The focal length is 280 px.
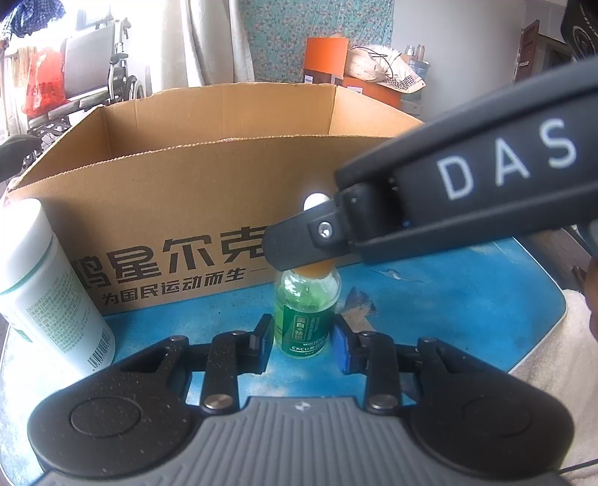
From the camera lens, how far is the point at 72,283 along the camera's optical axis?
107 mm

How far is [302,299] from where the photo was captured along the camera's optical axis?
0.392ft

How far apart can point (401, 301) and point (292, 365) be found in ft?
0.335

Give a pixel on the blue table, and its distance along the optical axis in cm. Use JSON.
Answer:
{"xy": [467, 307], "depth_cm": 21.0}

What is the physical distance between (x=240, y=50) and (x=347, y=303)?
133.5cm

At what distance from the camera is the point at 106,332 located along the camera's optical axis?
13.8 centimetres

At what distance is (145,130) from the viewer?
0.900ft

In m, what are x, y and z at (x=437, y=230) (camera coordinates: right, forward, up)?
(0.032, 0.061, 0.006)

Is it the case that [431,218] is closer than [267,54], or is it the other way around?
[431,218]

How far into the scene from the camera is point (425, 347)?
8.9 centimetres

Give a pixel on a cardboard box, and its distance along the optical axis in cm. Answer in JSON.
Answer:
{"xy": [179, 194], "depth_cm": 13.3}

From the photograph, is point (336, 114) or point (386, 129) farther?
point (336, 114)

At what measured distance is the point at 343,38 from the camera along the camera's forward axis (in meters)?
1.079

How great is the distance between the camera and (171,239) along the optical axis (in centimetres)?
14.9

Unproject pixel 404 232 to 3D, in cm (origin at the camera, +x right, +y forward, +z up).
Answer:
(2.7, 6.9, 0.6)

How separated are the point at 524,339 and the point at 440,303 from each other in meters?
0.097

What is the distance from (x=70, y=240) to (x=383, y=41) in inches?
99.71

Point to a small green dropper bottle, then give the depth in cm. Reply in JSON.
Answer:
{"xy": [305, 314], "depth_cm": 12.1}

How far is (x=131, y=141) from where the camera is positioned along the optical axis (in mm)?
274

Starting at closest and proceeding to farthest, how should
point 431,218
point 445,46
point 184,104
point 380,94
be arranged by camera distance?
point 431,218 → point 184,104 → point 380,94 → point 445,46
